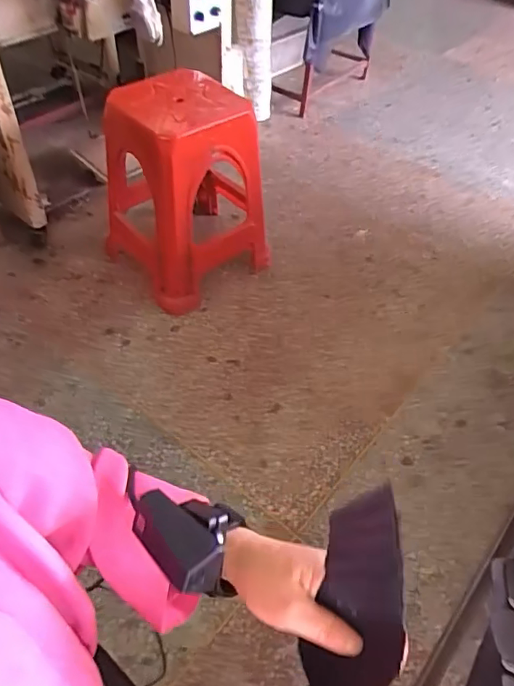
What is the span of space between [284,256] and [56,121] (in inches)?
55.17

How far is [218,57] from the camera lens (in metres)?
2.210

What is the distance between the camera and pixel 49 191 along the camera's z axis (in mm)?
2048

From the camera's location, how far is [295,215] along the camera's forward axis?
6.689 ft

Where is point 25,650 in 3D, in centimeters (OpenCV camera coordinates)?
(-10.8, 14.3, 23.9)

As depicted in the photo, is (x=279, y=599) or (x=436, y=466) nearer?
(x=279, y=599)

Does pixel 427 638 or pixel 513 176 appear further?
pixel 513 176

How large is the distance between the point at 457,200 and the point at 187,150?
1.193 m

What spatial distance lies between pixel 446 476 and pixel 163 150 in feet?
3.581

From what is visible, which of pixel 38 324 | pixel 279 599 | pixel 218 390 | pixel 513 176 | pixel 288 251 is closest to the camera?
pixel 279 599

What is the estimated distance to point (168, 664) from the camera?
95.6 cm

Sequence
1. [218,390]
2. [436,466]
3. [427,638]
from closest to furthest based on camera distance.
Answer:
[427,638] → [436,466] → [218,390]

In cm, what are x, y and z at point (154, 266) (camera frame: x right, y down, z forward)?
(-33.2, -24.7, 166.0)

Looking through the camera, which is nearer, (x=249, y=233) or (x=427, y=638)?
(x=427, y=638)

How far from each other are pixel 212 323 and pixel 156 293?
22.7cm

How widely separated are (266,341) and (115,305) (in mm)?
505

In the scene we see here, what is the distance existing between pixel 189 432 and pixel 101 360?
378 mm

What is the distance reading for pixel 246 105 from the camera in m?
1.479

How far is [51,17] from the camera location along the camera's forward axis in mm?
2028

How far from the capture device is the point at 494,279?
171.3cm

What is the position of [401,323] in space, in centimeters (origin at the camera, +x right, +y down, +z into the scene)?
(44.5, -5.9, 158.9)

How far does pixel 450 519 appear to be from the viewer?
1.150 m

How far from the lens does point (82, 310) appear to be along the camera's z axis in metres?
1.594
